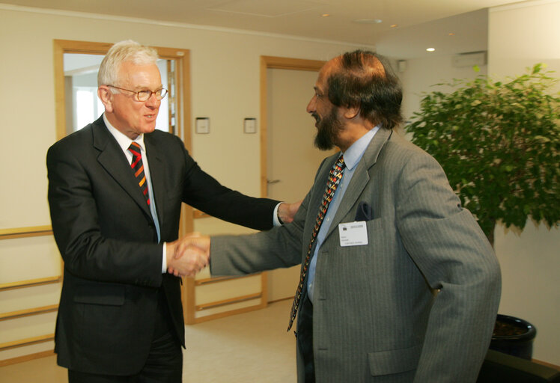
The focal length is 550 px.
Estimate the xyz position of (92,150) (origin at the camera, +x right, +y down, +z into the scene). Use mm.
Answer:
(-676, -147, 1967)

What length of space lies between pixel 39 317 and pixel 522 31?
4486mm

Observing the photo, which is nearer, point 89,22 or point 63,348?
point 63,348

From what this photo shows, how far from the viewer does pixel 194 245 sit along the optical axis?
1.96 meters

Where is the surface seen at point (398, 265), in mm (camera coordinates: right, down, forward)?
(329, 206, 1512)

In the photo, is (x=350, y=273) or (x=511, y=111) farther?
(x=511, y=111)

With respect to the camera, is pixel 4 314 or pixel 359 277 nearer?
pixel 359 277

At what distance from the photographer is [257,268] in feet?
6.65

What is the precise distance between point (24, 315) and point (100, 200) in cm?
302

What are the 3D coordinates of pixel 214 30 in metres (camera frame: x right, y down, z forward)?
(-0.63, -1.54, 5.22)

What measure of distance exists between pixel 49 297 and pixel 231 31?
294cm

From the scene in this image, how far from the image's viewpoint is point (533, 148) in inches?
118

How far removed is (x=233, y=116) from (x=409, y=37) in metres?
2.55

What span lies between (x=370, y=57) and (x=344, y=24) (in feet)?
12.2

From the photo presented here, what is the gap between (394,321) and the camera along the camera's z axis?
1.52m

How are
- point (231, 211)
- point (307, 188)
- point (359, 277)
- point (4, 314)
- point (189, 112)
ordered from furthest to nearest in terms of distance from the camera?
point (307, 188), point (189, 112), point (4, 314), point (231, 211), point (359, 277)

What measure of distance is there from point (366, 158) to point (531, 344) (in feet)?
7.24

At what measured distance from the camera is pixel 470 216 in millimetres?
1423

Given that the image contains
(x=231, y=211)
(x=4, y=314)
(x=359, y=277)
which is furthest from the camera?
(x=4, y=314)

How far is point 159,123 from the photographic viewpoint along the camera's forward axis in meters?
5.58

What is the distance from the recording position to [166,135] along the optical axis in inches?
92.4

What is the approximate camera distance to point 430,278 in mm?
1450

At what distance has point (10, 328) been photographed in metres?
4.36
